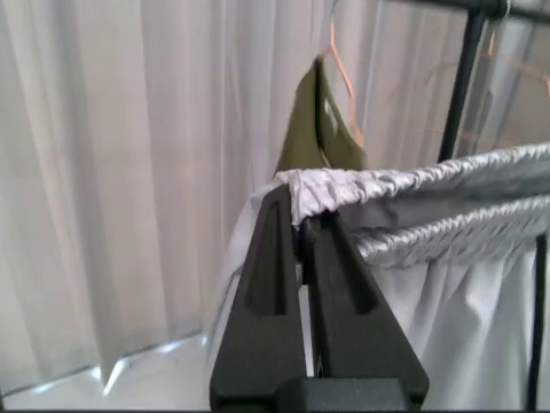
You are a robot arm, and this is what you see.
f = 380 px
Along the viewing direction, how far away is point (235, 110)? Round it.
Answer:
Point (235, 110) sits 1.15 m from the camera.
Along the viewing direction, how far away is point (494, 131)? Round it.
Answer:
Point (494, 131) sits 1.64 m from the camera.
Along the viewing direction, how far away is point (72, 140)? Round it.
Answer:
Point (72, 140) sits 0.95 m from the camera.
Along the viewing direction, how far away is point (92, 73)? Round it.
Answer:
Point (92, 73) sits 0.93 m from the camera.
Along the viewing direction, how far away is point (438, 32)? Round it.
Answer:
Point (438, 32) sits 1.46 m from the camera.
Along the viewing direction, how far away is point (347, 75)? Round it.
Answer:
Point (347, 75) sits 1.31 m from the camera.
